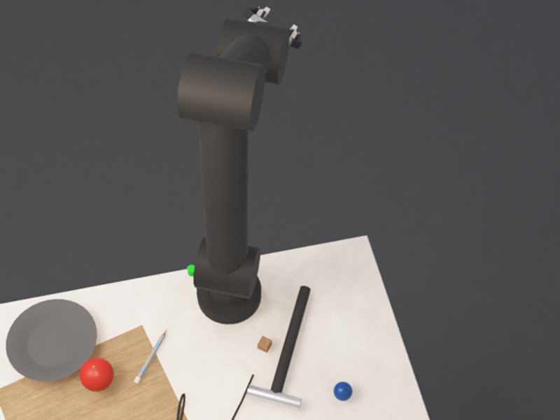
- How far back from the lens is the block at <264, 344>?
- 1.77 m
- Compare the depth of the spot at <458, 179> and the ball at <342, 390>; which is closer to the camera?
- The ball at <342, 390>
- Camera-to-plate at <51, 339> range?
- 1.78 m
- What's the depth to the spot at <551, 83>?
- 3.45 m
- How far off is the spot at <387, 187> from whoever took this picture?
- 3.14 m
- Depth to the hammer at <284, 360>, please.
- 1.74 m
- what's the real distance the hammer at <284, 360> to the block at <264, 344>
- 0.06 m
- Give me the range from the camera to the spot at <282, 379>.
- 1.72 m
